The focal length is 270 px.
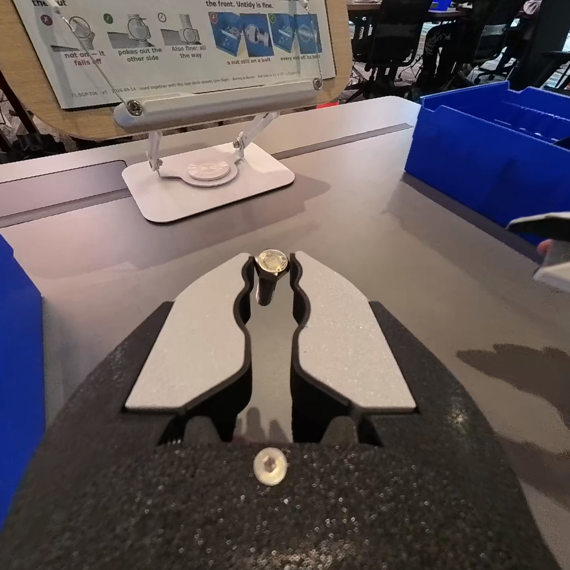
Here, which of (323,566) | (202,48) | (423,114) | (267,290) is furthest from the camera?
(423,114)

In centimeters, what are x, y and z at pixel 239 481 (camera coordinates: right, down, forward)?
(-0.8, 3.4, 4.8)

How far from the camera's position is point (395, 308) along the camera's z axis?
268mm

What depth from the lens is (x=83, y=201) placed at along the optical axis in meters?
0.351

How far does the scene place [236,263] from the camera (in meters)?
0.115

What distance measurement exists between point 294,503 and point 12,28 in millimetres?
325

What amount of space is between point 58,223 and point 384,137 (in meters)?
0.560

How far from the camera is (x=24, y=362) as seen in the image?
17.9 cm

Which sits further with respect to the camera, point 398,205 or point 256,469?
point 398,205

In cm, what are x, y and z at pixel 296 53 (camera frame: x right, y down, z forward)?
(1.2, -25.1, 28.8)

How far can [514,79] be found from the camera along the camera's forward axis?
1605 mm

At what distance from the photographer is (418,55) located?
3693 mm

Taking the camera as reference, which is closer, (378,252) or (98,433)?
(98,433)

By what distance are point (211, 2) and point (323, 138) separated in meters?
0.316

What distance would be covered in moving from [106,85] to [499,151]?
0.412 m

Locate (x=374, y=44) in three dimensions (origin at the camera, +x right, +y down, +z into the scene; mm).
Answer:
(760, -2050, 2294)

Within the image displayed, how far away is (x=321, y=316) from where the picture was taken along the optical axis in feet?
0.293

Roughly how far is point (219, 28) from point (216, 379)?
320 millimetres

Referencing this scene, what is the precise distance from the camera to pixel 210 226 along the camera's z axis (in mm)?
332

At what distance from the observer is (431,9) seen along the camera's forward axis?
2524 mm

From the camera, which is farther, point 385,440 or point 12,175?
point 12,175

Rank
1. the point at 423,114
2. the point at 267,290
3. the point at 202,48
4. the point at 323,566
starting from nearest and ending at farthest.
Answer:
the point at 323,566 < the point at 267,290 < the point at 202,48 < the point at 423,114

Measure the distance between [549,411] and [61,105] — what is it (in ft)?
1.448
